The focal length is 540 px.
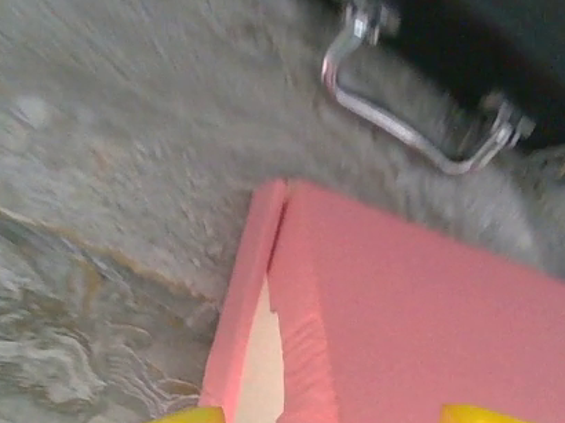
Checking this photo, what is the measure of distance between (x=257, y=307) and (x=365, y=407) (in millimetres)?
71

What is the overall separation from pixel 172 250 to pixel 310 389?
0.272 ft

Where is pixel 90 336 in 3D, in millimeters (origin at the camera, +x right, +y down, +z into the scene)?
(-69, 45, 198)

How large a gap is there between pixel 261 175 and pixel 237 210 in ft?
0.062

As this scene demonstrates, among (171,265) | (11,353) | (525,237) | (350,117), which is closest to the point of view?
(11,353)

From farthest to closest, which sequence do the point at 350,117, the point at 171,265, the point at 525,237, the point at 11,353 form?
the point at 525,237 > the point at 350,117 > the point at 171,265 > the point at 11,353

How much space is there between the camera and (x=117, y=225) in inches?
8.12

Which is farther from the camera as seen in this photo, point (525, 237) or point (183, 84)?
point (525, 237)

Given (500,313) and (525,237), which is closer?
(500,313)

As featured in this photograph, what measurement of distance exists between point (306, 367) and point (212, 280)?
6.8cm

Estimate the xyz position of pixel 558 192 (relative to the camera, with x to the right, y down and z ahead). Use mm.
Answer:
(174, -12, 328)

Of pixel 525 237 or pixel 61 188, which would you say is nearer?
pixel 61 188

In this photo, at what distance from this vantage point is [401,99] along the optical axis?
10.81 inches

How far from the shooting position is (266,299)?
212 mm

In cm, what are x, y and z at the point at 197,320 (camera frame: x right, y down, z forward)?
(-3.3, 4.3, 21.7)

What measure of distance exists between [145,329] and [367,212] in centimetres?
9.9

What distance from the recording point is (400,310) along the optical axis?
0.634ft

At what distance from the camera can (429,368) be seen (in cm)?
18.1

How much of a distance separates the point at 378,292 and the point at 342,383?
4.5cm

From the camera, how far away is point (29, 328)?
19.0 cm

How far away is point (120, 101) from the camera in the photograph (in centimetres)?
21.1

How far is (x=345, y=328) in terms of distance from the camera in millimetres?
173

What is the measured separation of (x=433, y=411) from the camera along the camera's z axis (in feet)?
0.553
